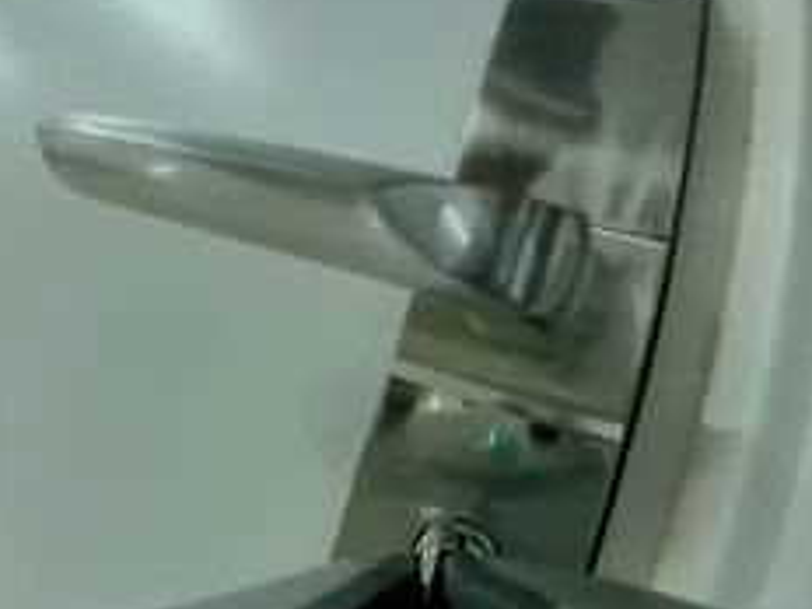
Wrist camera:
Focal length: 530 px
How far back from the lens is the steel lock plate at pixel (568,292)? (in millimetres) No need to be exact.
Answer:
Its depth is about 92 mm.
For a two-finger grasp, how wide is the steel lever handle at pixel (257,187)? (in millimetres) No need to be exact.
Answer:
I'd estimate 20 mm.
